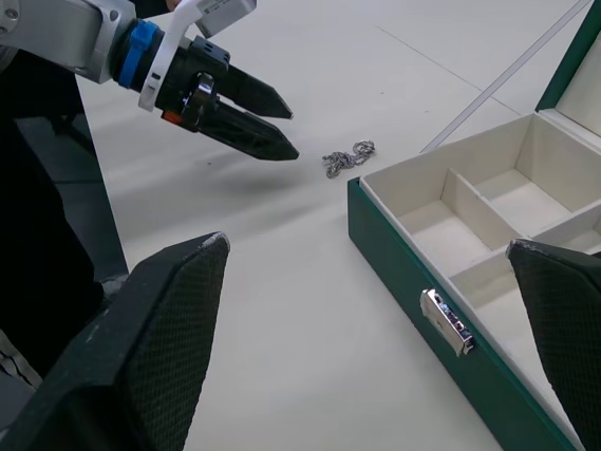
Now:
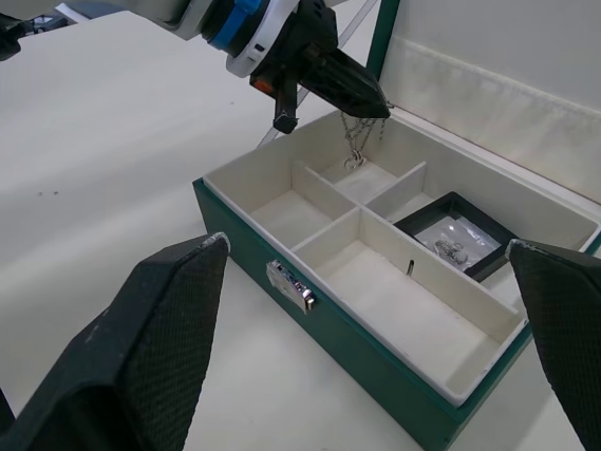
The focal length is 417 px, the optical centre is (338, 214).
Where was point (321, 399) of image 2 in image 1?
[455, 450]
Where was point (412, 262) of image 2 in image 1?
hidden
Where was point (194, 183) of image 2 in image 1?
[349, 182]
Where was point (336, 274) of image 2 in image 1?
[484, 307]
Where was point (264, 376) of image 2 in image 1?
[395, 405]
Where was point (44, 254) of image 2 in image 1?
[196, 223]
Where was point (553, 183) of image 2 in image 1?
out of view
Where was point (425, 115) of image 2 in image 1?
out of view
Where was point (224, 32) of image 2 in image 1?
moved
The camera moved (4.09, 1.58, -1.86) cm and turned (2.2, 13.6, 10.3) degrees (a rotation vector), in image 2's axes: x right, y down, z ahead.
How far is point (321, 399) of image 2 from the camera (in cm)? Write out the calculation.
In image 1: (455, 450)
Lens distortion: small
Without the rotation = (455, 450) rotated by (-2.2, -13.6, -10.3) degrees = (395, 444)
Shift in x = 395 − 321 = 74 px
Pixels from centre = 395 − 338 = 57 px
Depth = (focal length × move right − pixels from centre × move ahead) / shift = (417 × 4.09 − 57 × (-1.86)) / 74 = (1705.53 − (-106.02)) / 74 = 1811.55 / 74 = 24.5 cm
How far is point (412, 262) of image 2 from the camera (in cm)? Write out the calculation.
In image 1: hidden, so can't triangulate
Depth by eye ≈ 29.4 cm
